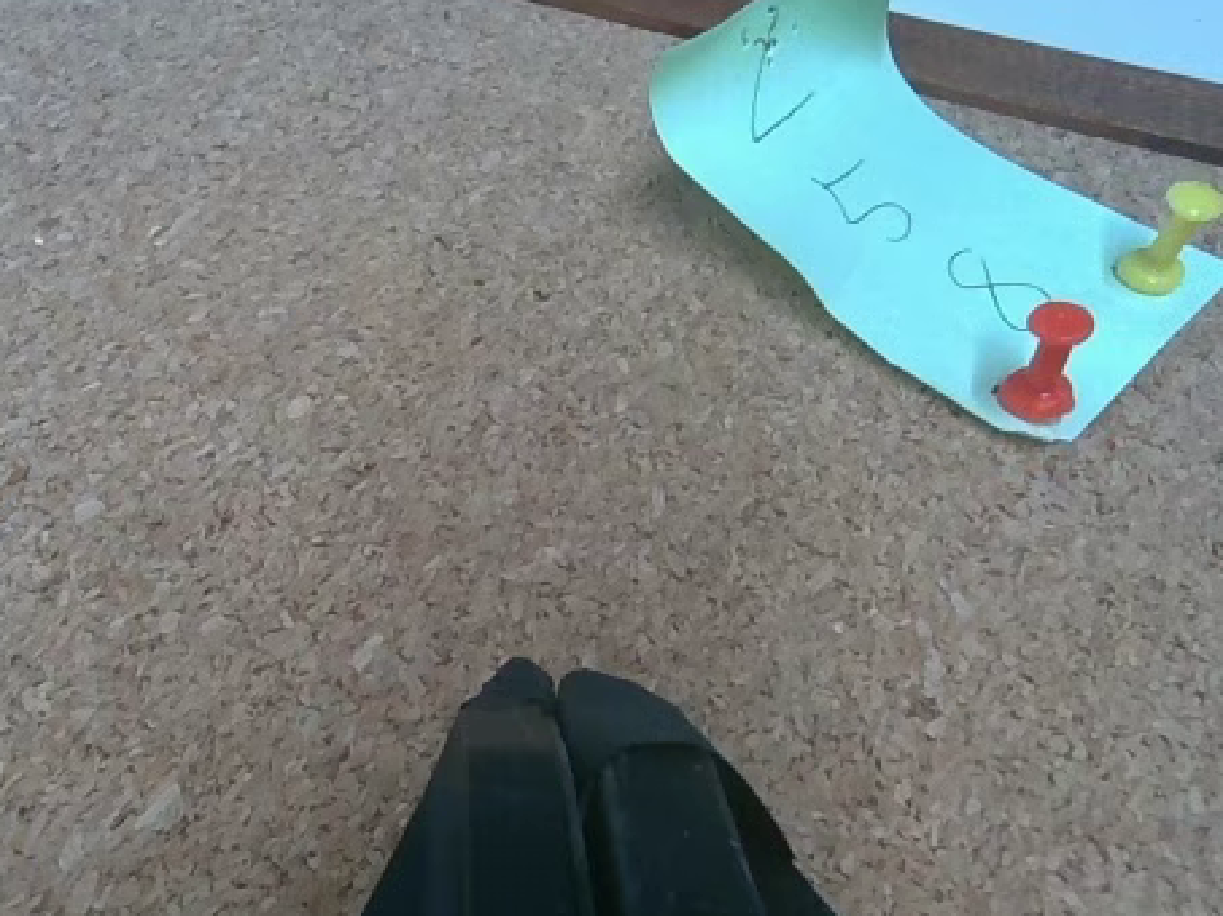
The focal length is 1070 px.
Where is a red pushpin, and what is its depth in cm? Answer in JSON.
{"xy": [1046, 367], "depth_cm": 12.4}
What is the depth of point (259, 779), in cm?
10.2
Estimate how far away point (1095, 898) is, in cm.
9.6
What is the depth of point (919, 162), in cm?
15.5
